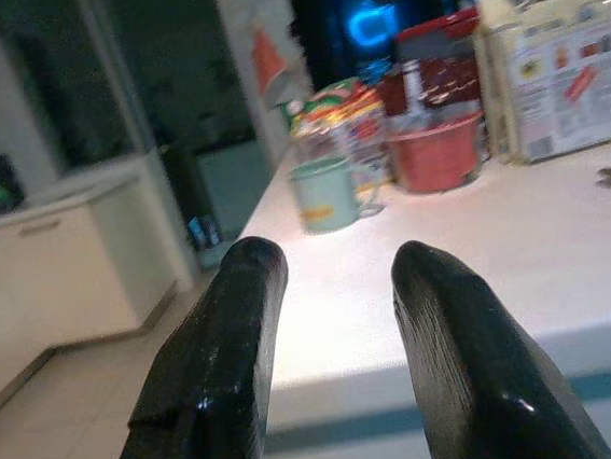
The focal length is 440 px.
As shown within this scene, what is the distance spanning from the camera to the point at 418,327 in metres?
0.09

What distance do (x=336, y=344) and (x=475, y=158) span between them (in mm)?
350

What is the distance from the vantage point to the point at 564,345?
0.25 m

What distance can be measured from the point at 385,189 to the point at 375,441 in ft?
1.27

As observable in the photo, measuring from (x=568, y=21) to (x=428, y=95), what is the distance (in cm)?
17.7

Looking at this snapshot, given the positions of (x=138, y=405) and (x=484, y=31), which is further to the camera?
(x=484, y=31)

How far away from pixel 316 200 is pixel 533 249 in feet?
0.79

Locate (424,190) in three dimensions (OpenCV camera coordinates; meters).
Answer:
(0.149, -0.050, 0.551)

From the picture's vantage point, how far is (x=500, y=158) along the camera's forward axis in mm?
591

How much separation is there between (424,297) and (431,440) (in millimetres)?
28

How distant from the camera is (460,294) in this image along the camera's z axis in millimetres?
72

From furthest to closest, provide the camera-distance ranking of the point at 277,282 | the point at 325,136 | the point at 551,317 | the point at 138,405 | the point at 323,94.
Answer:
the point at 323,94
the point at 325,136
the point at 551,317
the point at 277,282
the point at 138,405

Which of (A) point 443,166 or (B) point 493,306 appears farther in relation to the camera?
(A) point 443,166

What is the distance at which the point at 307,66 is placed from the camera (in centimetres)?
78.0

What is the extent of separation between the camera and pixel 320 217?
0.52m

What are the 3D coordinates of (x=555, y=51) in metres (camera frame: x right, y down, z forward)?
(0.290, -0.207, 0.504)

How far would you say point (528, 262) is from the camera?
32.8cm

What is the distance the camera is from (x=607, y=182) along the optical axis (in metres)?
0.43

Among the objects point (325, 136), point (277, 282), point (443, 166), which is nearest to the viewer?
point (277, 282)

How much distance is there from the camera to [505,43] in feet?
1.67

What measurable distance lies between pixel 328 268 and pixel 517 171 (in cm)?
28.9

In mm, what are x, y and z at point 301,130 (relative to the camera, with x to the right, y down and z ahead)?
(-6, -142, 627)
